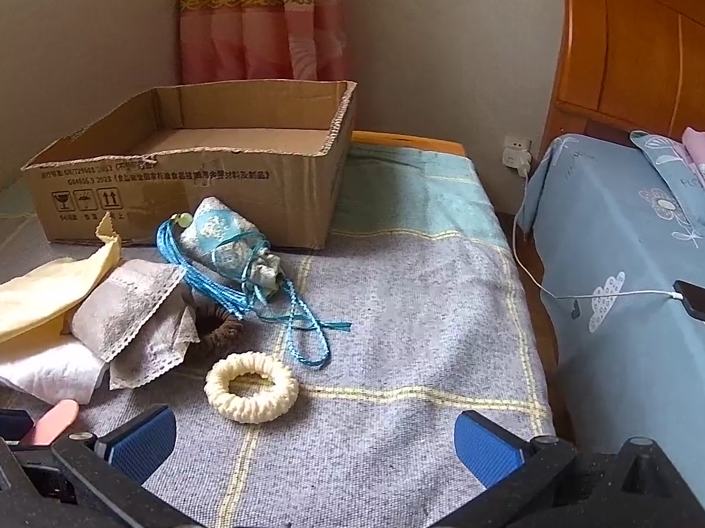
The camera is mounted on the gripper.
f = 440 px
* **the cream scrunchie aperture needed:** 47 mm
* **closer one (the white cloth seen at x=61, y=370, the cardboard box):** the white cloth
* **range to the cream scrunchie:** 200 mm
